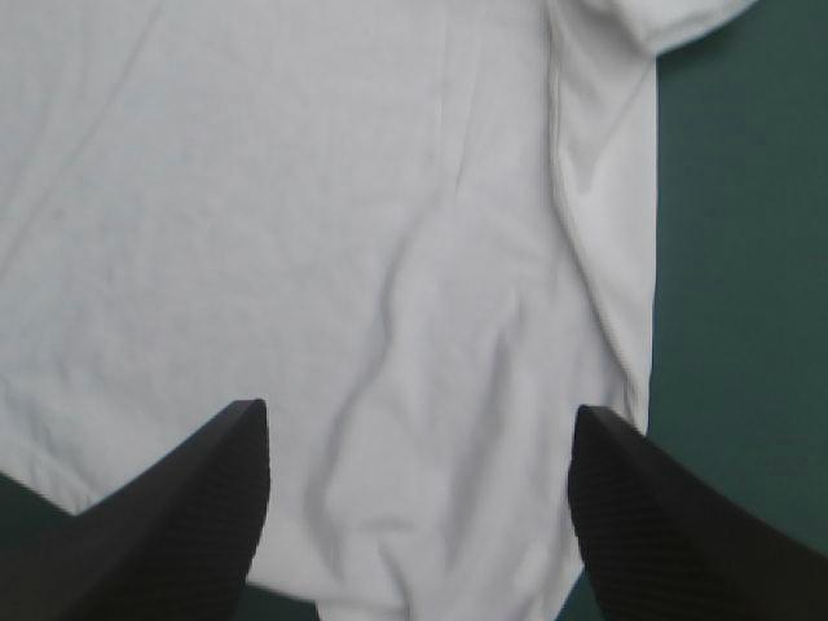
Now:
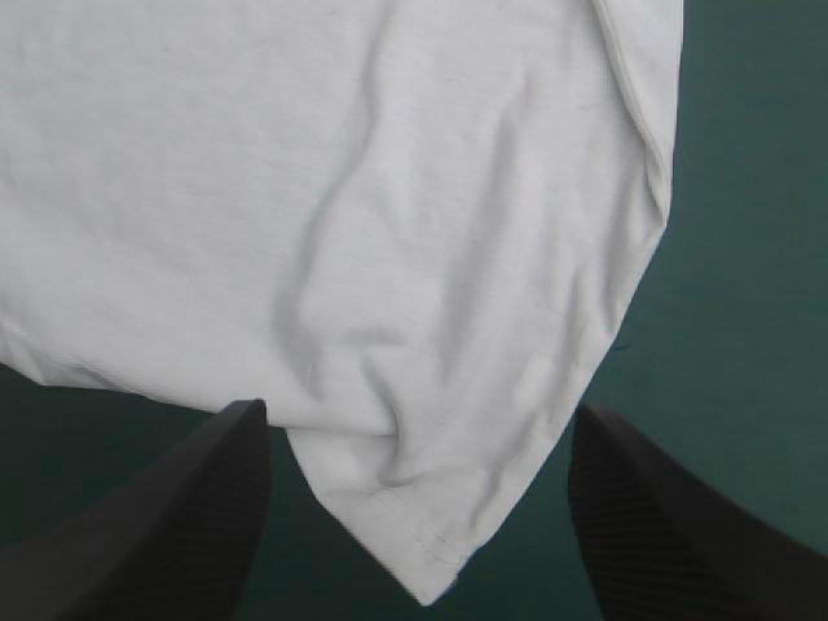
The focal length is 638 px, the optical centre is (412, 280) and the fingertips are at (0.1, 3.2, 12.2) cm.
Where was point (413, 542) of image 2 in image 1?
out of view
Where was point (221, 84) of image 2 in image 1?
[268, 303]
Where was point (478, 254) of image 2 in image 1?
[480, 454]
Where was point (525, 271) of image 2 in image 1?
[522, 469]
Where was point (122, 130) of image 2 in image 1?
[188, 338]
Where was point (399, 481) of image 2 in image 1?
out of view
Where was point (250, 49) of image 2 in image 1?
[291, 275]
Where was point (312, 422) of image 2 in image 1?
[336, 596]
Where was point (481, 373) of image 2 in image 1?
[484, 558]
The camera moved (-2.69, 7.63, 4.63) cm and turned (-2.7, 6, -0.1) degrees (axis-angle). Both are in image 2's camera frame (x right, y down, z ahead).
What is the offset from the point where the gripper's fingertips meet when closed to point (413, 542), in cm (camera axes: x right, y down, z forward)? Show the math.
Match in image 1: out of view, so can't triangulate
Estimated depth ≈ 23.8 cm
Right of the camera = (x - centre x) · depth / focal length = (413 - 412) · 23.8 / 638 = 0.0 cm
Down from the camera = (y - centre y) · depth / focal length = (542 - 280) · 23.8 / 638 = 9.8 cm
Offset = (right, down, depth) - fingertips = (0.0, 9.8, 23.8) - (0.1, 3.2, 12.2) = (-0.1, 6.6, 11.6) cm
Between the fingers? no
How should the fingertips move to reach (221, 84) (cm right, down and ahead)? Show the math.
Match in image 1: (268, 303)
Lens distortion: small
With the camera's turn undone = (268, 303) rotated by (2.7, -6, 0.1) degrees = (196, 273)
Disparity in y = 273 - 84 = 189 px
Pixels from centre = 273 - 280 = -7 px
Depth = (focal length · move down - pixels from centre · move ahead) / disparity = (638 · 7.63 - (-7) · 4.63) / 189 = (4867.94 - (-32.41)) / 189 = 4900.35 / 189 = 25.9 cm
Right of the camera = (x - centre x) · depth / focal length = (221 - 412) · 25.9 / 638 = -7.8 cm
Down from the camera = (y - centre y) · depth / focal length = (84 - 280) · 25.9 / 638 = -8.0 cm
Offset = (right, down, depth) - fingertips = (-7.8, -8.0, 25.9) - (0.1, 3.2, 12.2) = (-7.9, -11.2, 13.7) cm
Between the fingers? no
